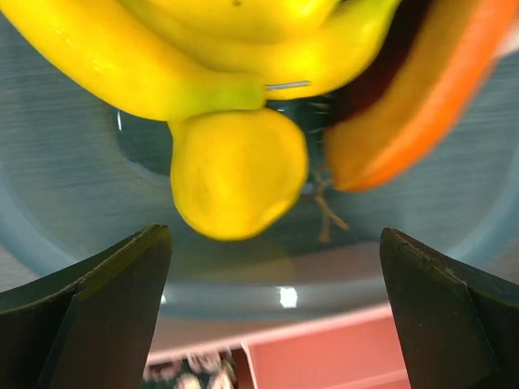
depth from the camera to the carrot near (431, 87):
6.0 inches
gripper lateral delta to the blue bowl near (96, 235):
4.6 inches to the left
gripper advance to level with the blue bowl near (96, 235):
1.9 inches
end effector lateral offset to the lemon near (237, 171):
0.6 inches to the left
